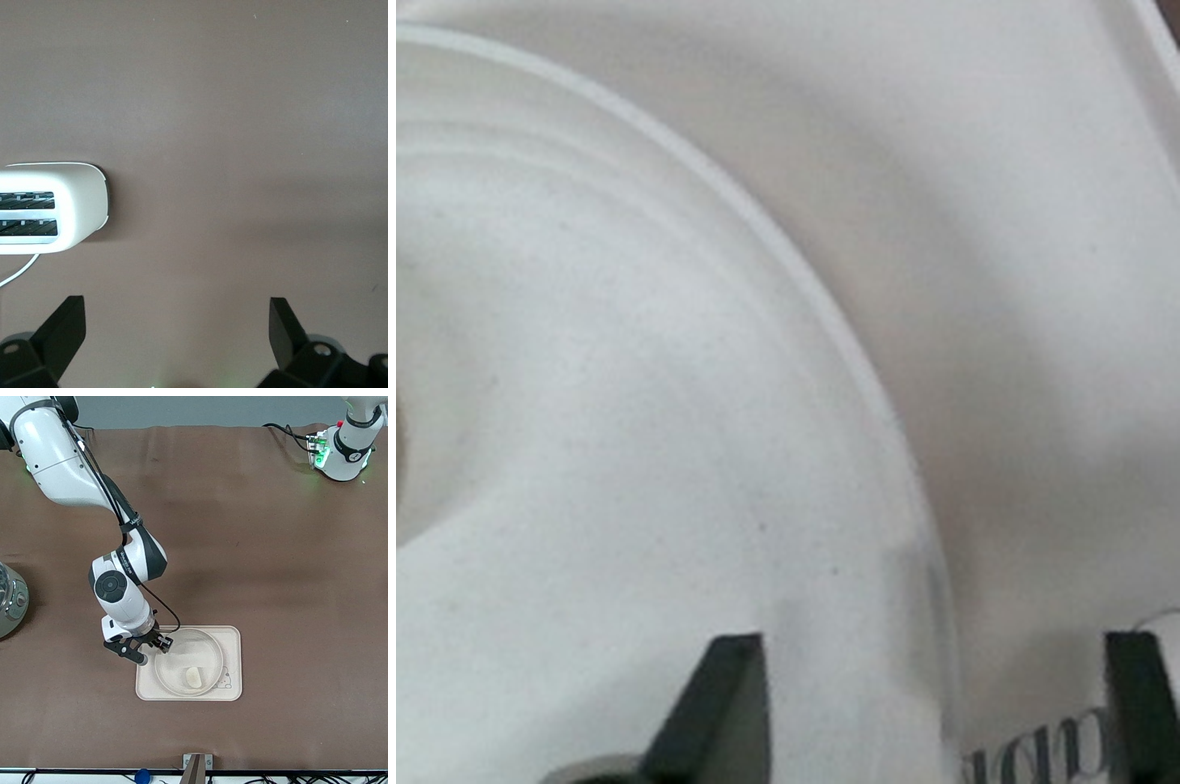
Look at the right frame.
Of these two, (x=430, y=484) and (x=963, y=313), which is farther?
(x=430, y=484)

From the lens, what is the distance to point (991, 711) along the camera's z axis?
18.3cm

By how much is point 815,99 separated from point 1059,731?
106 mm

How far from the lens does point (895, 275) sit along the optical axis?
0.180m

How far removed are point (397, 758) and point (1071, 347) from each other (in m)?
0.140

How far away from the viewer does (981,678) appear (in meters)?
0.183

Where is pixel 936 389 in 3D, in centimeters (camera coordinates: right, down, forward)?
(2.3, 0.0, 18.0)

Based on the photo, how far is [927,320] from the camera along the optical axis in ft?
0.588

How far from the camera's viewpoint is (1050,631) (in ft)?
0.583

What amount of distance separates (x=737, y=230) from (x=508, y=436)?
0.184ft

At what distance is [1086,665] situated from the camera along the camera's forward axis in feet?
0.578

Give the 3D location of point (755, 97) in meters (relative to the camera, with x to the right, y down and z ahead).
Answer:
(-0.005, -0.047, 0.186)

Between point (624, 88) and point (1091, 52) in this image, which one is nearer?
point (1091, 52)

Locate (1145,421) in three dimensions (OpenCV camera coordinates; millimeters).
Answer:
(53, 5, 168)

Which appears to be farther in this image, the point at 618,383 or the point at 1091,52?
the point at 618,383

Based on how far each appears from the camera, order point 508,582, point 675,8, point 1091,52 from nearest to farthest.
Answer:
point 1091,52 < point 675,8 < point 508,582

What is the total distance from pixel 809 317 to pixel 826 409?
1.5cm

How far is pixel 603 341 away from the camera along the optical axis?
198 millimetres

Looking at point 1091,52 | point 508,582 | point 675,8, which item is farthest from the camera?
point 508,582

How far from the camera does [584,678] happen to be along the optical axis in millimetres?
208

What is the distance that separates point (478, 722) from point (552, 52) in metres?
0.115

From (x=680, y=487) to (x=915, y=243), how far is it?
5.7 cm

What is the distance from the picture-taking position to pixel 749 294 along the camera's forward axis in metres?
0.185
